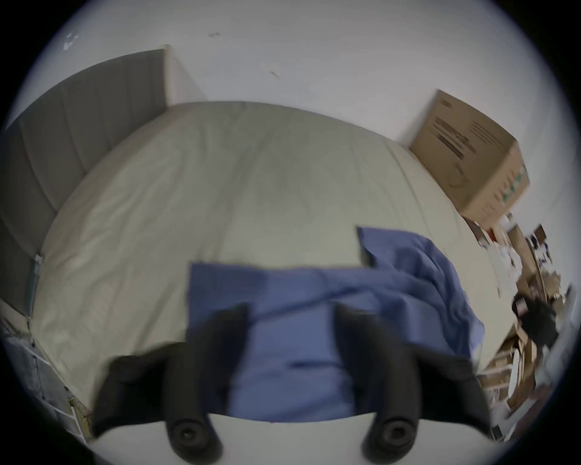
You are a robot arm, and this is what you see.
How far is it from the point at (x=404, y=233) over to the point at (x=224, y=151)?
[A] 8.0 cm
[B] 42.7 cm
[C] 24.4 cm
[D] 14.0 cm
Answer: [B] 42.7 cm
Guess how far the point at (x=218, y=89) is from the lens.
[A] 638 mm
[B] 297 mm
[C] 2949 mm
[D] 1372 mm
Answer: [A] 638 mm
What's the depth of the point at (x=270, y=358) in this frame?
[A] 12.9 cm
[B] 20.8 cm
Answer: [A] 12.9 cm
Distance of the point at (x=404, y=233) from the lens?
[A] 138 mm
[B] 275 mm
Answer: [B] 275 mm
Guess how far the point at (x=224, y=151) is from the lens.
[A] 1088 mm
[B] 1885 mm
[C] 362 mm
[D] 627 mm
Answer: [C] 362 mm
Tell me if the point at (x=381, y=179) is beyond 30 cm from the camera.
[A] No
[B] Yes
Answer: [B] Yes
